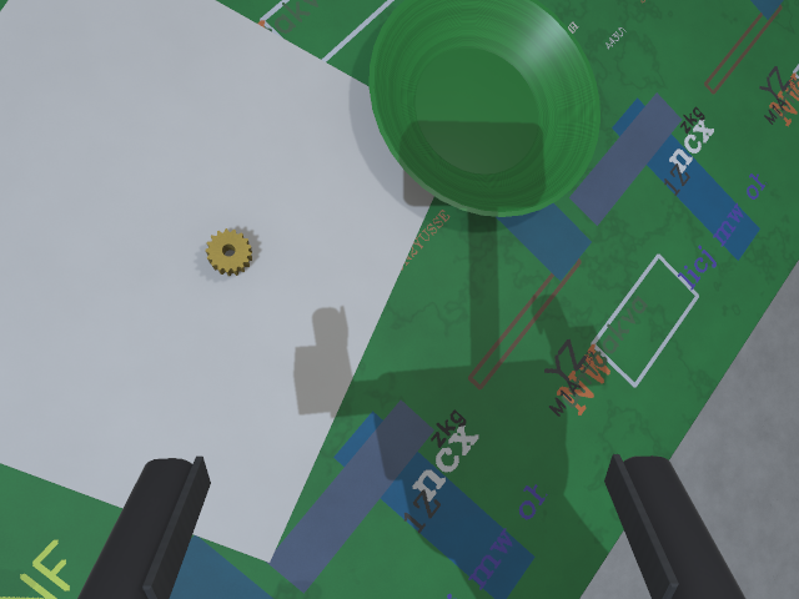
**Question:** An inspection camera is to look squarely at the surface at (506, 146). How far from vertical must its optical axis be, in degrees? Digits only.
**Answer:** 0

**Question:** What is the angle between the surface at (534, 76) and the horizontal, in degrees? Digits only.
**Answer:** 28

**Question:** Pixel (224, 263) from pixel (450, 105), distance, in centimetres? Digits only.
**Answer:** 17.1

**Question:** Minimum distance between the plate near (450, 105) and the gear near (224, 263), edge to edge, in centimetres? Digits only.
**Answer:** 9.2

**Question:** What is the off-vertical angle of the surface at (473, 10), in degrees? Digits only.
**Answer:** 54

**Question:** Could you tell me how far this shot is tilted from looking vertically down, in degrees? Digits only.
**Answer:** 16

